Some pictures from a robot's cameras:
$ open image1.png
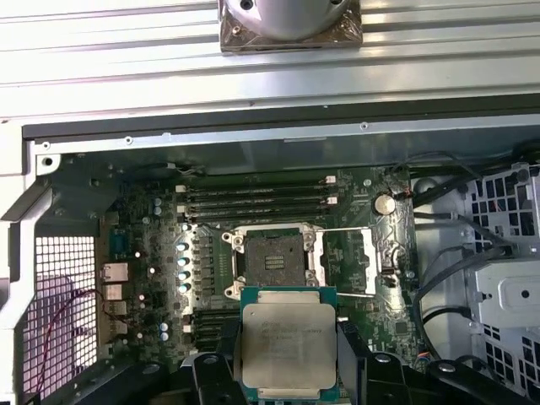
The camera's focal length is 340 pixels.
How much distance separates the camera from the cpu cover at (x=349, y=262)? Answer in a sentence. Seen from the camera, the cpu cover at (x=349, y=262) lies at a depth of 335 mm.
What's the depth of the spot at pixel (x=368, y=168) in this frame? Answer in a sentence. The camera sees the spot at pixel (x=368, y=168) at a depth of 342 mm.
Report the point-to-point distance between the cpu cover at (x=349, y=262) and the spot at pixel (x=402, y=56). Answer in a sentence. The distance from the cpu cover at (x=349, y=262) to the spot at pixel (x=402, y=56) is 235 mm.
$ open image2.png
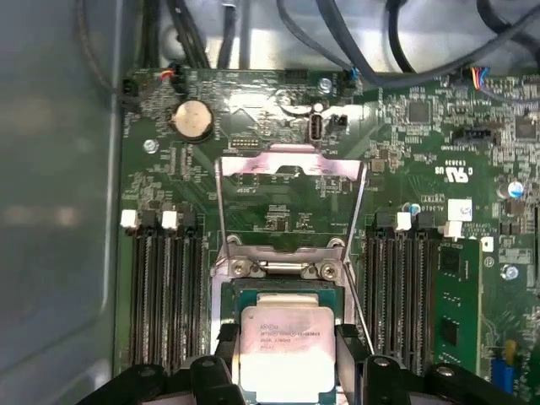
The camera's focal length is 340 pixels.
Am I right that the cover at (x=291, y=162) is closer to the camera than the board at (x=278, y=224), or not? yes
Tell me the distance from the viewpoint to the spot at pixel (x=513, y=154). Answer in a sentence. The depth of the spot at pixel (x=513, y=154) is 180 mm.
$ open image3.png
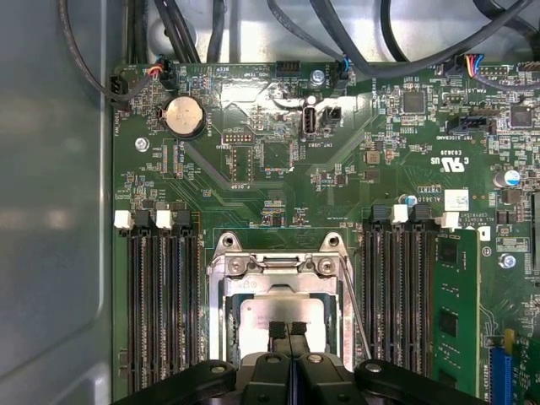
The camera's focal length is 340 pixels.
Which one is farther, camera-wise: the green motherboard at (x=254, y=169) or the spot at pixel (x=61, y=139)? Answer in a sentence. Ranking the green motherboard at (x=254, y=169) and the spot at pixel (x=61, y=139) by depth, the farther comes out as the green motherboard at (x=254, y=169).
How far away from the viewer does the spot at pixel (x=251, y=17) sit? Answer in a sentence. Seen from the camera, the spot at pixel (x=251, y=17) lies at a depth of 194 mm.
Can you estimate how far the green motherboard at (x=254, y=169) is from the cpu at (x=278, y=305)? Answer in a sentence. Measured point to point, the cpu at (x=278, y=305) and the green motherboard at (x=254, y=169) are 72 mm apart.
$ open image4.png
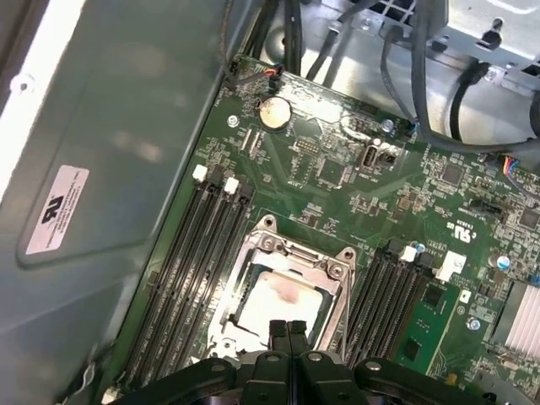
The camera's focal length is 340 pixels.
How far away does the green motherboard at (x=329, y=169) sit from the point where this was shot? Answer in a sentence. The camera is separated from the green motherboard at (x=329, y=169) by 218 mm.
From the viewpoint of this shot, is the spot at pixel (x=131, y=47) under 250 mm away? yes
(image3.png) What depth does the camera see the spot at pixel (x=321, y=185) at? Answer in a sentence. By my estimate, the spot at pixel (x=321, y=185) is 178 mm from the camera.
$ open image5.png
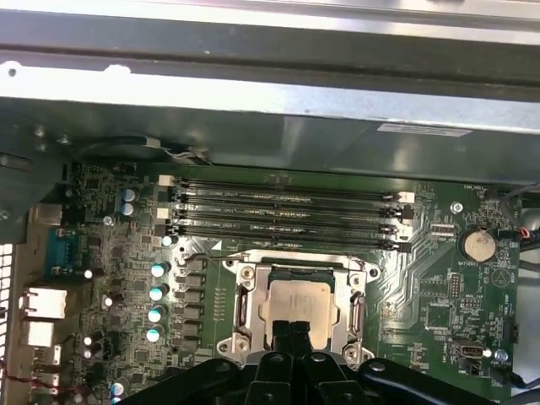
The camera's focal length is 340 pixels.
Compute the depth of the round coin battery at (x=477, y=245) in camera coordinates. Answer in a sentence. The round coin battery at (x=477, y=245) is at a depth of 212 mm.
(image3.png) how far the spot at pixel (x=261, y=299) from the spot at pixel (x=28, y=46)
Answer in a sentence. distance from the spot at pixel (x=261, y=299) to the spot at pixel (x=28, y=46) is roughly 144 mm
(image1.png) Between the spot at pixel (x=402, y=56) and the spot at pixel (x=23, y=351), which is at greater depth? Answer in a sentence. Between the spot at pixel (x=402, y=56) and the spot at pixel (x=23, y=351), the greater distance from the camera belongs to the spot at pixel (x=402, y=56).
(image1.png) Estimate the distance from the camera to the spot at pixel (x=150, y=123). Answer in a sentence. In camera coordinates, the spot at pixel (x=150, y=123) has a depth of 198 mm.
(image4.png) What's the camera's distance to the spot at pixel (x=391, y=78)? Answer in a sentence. The distance between the lens and the spot at pixel (x=391, y=78) is 232 mm.
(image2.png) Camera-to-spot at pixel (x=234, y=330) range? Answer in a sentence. Looking through the camera, the spot at pixel (x=234, y=330) is about 145 mm away.
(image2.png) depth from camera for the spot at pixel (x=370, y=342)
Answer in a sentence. From the lens, the spot at pixel (x=370, y=342) is about 175 mm away.
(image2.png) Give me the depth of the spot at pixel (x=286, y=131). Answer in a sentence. The camera sees the spot at pixel (x=286, y=131) at a depth of 182 mm.
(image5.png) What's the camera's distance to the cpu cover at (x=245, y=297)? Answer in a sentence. The range from the camera to the cpu cover at (x=245, y=297) is 214 mm.
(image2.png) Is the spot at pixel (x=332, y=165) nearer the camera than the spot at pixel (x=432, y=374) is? no
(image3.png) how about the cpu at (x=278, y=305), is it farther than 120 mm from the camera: yes
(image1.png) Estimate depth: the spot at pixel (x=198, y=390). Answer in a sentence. The camera is separated from the spot at pixel (x=198, y=390) by 91 mm.
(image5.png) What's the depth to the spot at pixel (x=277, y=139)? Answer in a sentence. The spot at pixel (x=277, y=139) sits 152 mm from the camera.
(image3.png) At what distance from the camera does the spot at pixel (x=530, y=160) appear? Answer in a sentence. The z-distance from the camera to the spot at pixel (x=530, y=160) is 178 mm.
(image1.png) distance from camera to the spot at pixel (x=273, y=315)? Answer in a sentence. Seen from the camera, the spot at pixel (x=273, y=315) lies at a depth of 157 mm.
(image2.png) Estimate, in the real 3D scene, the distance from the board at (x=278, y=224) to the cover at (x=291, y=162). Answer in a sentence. The distance of the board at (x=278, y=224) from the cover at (x=291, y=162) is about 54 mm.
